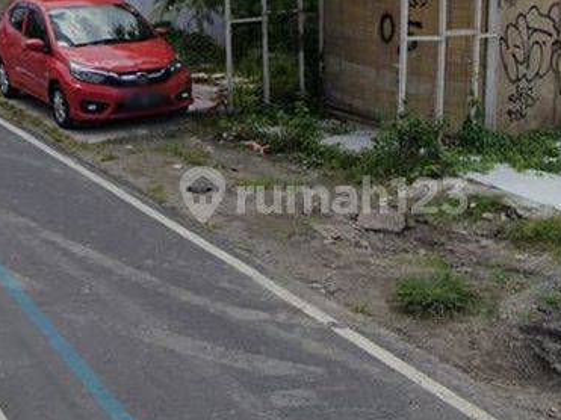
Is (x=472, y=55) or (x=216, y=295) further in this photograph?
(x=472, y=55)

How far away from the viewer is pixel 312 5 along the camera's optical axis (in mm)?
15092

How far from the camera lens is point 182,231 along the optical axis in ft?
29.9

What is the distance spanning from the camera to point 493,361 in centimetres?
641

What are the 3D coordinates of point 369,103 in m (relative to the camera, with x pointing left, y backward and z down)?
(-1.32, -13.21, -1.58)

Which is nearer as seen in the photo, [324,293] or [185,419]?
[185,419]

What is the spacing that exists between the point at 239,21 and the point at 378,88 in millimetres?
2555

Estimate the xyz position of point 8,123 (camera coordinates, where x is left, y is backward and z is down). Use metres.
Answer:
(4.15, -13.93, -1.33)

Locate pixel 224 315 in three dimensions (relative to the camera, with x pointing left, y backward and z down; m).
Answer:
(0.44, -7.17, 0.83)

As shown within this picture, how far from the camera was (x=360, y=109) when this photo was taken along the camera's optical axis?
529 inches

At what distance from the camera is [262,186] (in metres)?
10.5

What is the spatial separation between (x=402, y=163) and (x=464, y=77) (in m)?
1.73

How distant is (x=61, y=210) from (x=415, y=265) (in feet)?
13.0

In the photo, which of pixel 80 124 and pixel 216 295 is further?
pixel 80 124

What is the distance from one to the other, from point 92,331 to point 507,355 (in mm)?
3112

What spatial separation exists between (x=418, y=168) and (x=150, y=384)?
5473 millimetres

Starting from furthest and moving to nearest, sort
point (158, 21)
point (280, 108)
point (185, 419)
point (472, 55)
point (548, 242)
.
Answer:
1. point (158, 21)
2. point (280, 108)
3. point (472, 55)
4. point (548, 242)
5. point (185, 419)

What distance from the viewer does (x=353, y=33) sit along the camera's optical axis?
1335 cm

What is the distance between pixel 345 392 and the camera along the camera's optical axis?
6.00 metres

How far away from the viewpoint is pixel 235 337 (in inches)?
267

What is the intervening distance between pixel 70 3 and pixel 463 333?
9.56 metres

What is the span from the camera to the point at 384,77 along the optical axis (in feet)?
42.1

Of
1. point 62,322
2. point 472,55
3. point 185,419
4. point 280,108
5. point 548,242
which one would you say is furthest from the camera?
point 280,108
